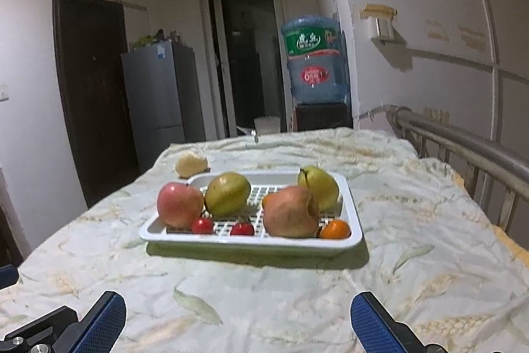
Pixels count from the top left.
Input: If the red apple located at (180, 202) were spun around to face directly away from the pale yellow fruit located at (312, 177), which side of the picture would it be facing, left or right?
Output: Left.
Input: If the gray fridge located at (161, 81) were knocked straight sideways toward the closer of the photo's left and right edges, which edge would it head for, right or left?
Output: Left.
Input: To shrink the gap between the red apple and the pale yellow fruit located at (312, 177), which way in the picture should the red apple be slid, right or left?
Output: Right.
